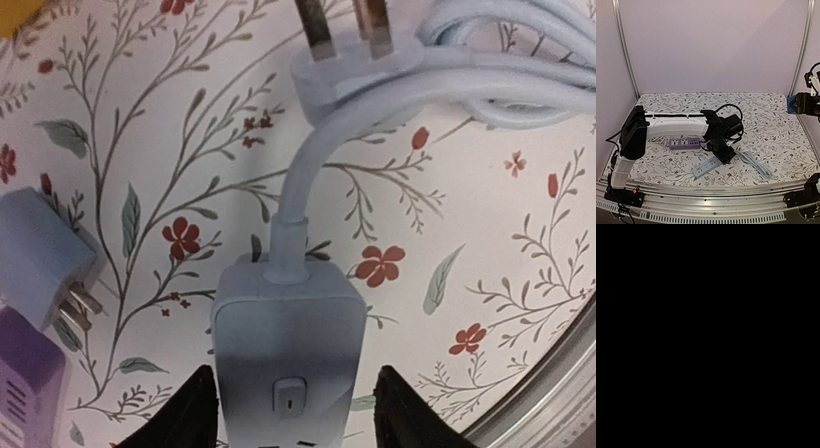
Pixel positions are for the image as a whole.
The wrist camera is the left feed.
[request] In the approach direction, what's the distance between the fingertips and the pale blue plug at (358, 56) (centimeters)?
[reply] Something like 2 centimeters.
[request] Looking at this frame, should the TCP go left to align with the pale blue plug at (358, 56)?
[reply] nope
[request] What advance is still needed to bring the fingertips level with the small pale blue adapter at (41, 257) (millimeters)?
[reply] 10 millimeters along the approach axis.
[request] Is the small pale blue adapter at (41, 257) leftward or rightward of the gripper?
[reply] Left for the small pale blue adapter at (41, 257).
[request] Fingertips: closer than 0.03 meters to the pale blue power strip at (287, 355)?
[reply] yep
